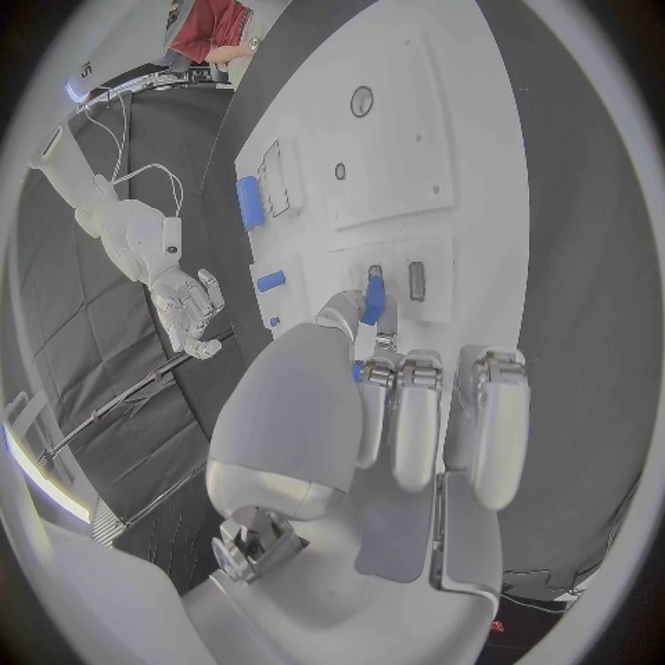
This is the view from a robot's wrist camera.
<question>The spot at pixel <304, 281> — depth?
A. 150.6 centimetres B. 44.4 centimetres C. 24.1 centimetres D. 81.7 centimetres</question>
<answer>C</answer>
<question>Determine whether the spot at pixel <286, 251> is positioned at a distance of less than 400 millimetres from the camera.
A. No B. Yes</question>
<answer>B</answer>
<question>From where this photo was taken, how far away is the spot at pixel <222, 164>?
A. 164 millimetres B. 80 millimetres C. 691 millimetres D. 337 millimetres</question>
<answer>D</answer>
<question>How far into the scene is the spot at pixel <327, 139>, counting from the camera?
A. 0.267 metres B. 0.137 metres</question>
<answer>B</answer>
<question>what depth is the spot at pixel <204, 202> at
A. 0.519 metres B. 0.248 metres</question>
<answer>A</answer>
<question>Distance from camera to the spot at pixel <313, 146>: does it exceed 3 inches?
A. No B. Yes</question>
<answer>B</answer>
